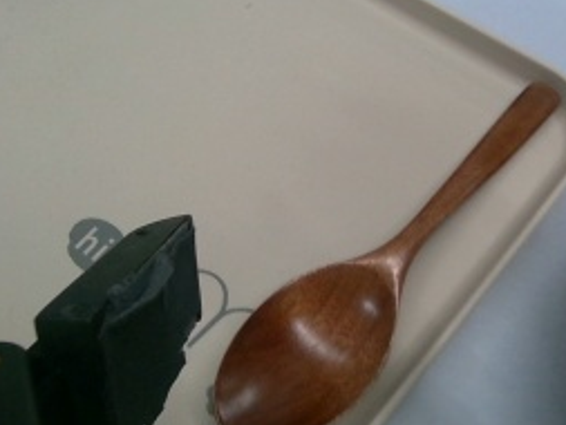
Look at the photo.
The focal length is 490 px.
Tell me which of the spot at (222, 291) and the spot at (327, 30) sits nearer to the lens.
The spot at (222, 291)
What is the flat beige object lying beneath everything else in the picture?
It is a tray with a raised rim.
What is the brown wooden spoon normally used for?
It is normally used for eating, stirring or serving food.
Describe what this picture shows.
A shiny brown wooden spoon lies on a beige tray with grey printing, and a dark gripper finger reaches in from the lower left.
